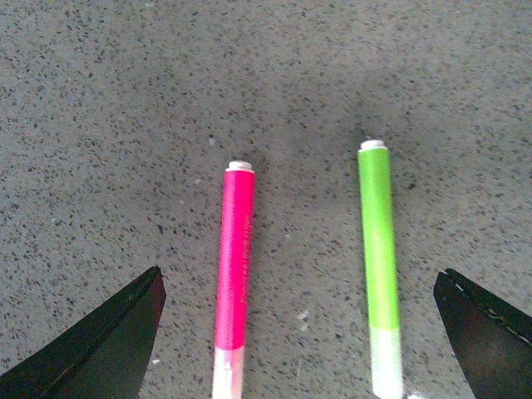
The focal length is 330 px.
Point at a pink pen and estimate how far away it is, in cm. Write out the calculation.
Position in the image: (238, 182)
Endpoints: (219, 279), (247, 281)
Size in pixels = sqrt((247 - 219)^2 + (281 - 279)^2) = 28 px
Real size: about 1.4 cm
Depth = focal length * real size / size in pixels = 330 * 1.4 / 28 = 16.5 cm
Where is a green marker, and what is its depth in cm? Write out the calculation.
Position in the image: (374, 157)
Endpoints: (365, 270), (395, 268)
Size in pixels = sqrt((395 - 365)^2 + (270 - 268)^2) = 30 px
Real size: about 1.5 cm
Depth = focal length * real size / size in pixels = 330 * 1.5 / 30 = 16.5 cm
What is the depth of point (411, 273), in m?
0.173
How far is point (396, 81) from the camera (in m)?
0.183
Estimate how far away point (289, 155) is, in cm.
18.2
